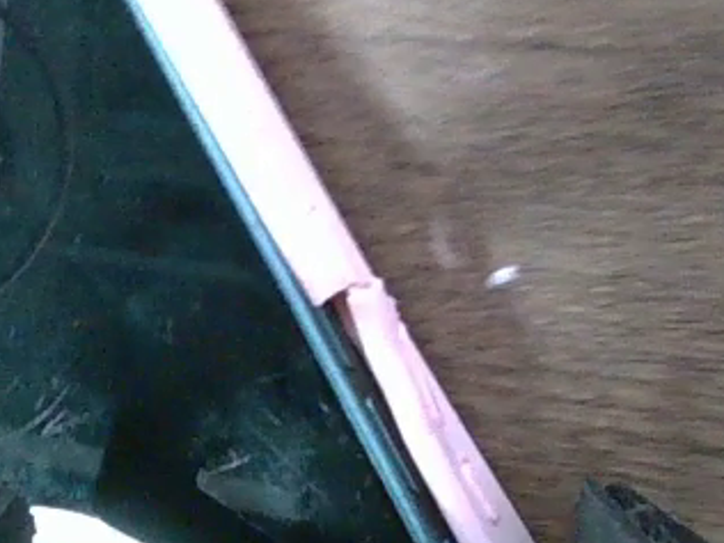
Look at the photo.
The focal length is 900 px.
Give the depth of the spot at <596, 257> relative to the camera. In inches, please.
Looks like 3.7 inches.
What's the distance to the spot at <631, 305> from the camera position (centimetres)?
Its depth is about 9.4 centimetres.
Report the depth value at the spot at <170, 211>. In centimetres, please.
9.8 centimetres.
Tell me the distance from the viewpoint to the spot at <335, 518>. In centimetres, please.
I'd estimate 10.0 centimetres.
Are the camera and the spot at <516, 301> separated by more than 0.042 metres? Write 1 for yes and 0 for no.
1
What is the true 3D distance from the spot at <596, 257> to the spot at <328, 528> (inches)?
It comes to 1.6 inches.
